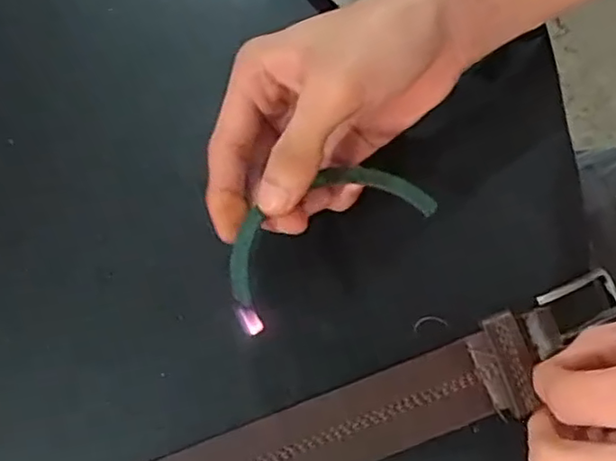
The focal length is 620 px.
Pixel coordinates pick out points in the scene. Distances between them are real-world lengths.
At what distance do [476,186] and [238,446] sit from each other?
17.8 centimetres

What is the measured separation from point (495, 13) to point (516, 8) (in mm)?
15

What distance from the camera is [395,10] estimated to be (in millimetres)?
240

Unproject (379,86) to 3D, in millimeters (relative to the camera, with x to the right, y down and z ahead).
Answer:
(28, -56, 240)

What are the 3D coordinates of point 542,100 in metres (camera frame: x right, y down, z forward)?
(0.119, -0.066, 0.313)

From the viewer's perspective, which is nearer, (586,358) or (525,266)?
(586,358)

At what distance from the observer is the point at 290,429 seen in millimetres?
262

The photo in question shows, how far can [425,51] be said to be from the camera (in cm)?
24.9

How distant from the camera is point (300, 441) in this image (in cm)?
26.1

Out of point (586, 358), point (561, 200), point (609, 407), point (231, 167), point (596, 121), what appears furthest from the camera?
point (596, 121)

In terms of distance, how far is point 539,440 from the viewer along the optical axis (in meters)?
0.22

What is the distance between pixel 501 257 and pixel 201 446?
0.19 metres

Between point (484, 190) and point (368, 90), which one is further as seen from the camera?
point (484, 190)

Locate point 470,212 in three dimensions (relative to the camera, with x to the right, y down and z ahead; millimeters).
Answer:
(89, -10, 335)

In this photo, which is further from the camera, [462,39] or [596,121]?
[596,121]

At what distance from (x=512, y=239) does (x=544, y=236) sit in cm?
1.6

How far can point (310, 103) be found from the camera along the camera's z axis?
9.22 inches

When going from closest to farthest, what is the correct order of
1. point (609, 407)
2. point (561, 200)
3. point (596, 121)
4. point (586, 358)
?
1. point (609, 407)
2. point (586, 358)
3. point (561, 200)
4. point (596, 121)

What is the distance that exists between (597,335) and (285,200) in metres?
0.13

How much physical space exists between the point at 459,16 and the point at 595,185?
0.670 feet

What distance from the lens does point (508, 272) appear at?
0.34 metres

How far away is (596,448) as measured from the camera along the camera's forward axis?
0.20m

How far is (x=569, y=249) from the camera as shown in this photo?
1.094ft
